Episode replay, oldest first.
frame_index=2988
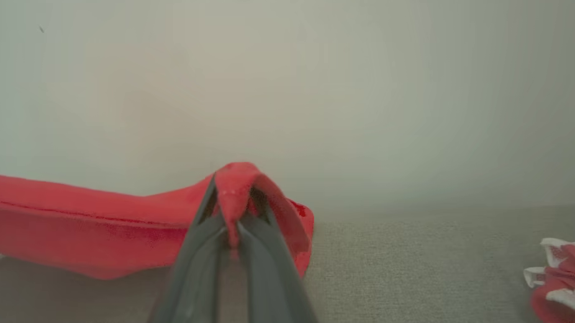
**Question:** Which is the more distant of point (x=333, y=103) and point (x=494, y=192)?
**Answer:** point (x=494, y=192)

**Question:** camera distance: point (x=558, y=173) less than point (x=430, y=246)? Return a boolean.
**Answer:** False

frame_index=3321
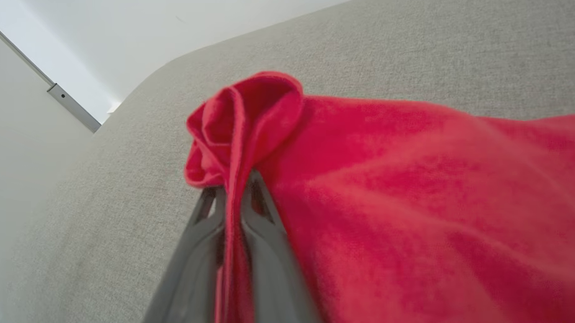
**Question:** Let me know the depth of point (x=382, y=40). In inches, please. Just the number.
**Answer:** 10.8

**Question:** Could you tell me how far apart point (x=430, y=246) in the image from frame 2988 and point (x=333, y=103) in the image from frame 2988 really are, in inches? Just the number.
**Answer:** 8.3

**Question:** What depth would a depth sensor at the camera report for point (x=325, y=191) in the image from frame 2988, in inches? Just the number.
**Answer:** 19.6

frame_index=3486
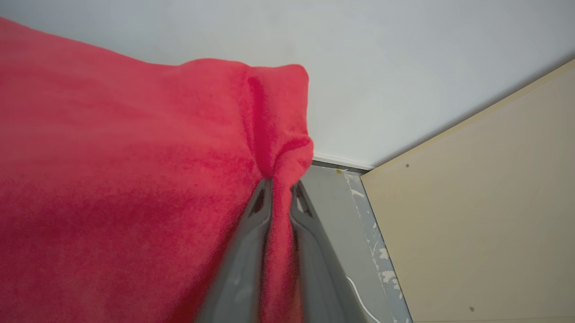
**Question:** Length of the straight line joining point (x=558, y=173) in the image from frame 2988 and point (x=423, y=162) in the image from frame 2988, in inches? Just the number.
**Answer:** 7.4

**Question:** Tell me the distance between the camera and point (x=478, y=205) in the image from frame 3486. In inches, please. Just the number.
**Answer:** 17.9

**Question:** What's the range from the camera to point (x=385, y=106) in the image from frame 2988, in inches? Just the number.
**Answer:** 16.8

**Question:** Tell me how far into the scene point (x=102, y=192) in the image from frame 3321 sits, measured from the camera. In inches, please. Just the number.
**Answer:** 12.1

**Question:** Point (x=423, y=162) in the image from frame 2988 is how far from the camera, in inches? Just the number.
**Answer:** 18.5

